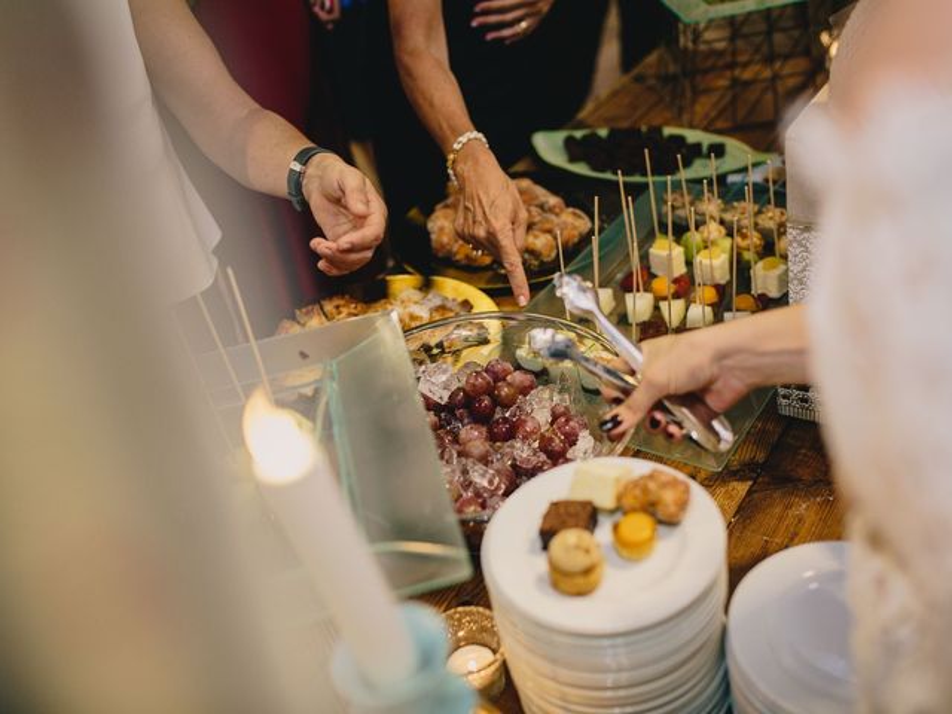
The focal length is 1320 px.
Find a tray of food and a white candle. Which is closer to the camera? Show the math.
Tray of food: pixel (689, 280), depth ≈ 149.5 cm
White candle: pixel (329, 543), depth ≈ 71.4 cm
Comparison: 71.4 < 149.5
Answer: white candle
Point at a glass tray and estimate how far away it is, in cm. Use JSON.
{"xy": [613, 278], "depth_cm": 153.7}
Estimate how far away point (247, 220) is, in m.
1.758
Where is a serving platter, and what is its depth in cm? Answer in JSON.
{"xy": [690, 171], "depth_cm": 172.2}
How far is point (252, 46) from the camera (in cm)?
167.5
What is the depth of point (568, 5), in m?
2.006
